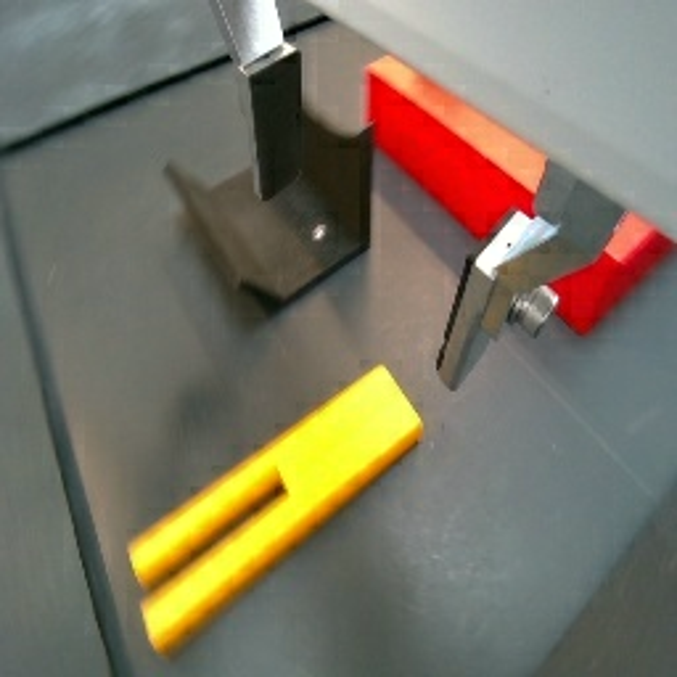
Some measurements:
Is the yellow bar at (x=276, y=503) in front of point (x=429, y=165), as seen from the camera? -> yes
